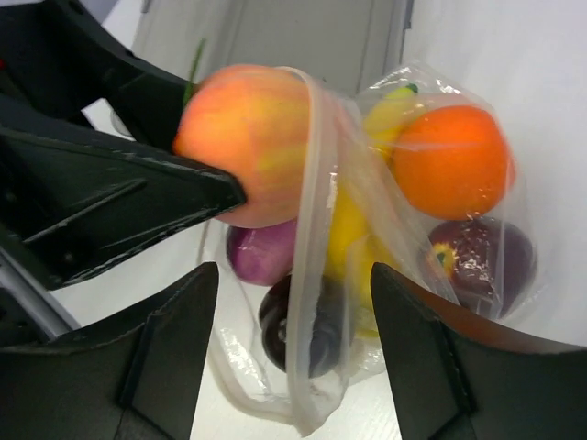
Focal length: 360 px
Q: From the camera's view, does the dark red apple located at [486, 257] sit to the right or to the left of the bag located at [396, 153]? Format: JSON
A: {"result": "right"}
Q: Which way — right or left — should the gripper move to back off from the orange located at [453, 170]? Format: JSON
A: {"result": "left"}
Q: Up or down in the image: which way must the dark red apple move to reach the bag located at [396, 153]? Format: JSON
A: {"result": "up"}
Q: Would advancing the gripper 3.5 centimetres along its pointing direction carry the fingertips beyond the point level with the dark red apple? Format: JSON
A: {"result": false}
